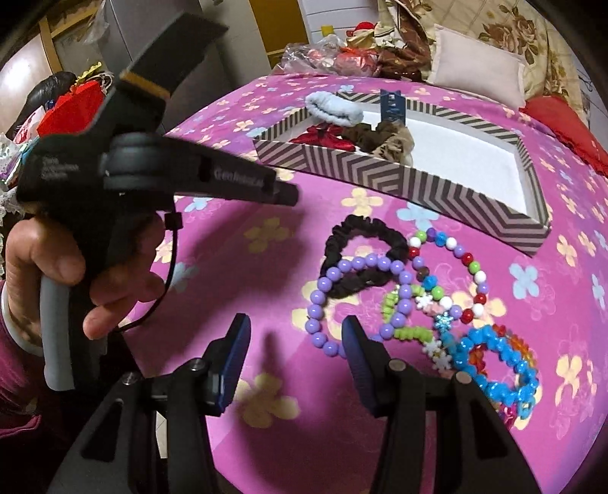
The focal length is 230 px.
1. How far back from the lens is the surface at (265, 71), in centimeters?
121.1cm
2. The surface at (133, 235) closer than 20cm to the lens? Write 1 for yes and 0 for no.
1
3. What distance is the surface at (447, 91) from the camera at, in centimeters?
39.2cm
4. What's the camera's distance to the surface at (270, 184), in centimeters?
10.2cm
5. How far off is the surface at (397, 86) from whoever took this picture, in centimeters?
45.1cm
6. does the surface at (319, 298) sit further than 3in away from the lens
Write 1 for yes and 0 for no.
1
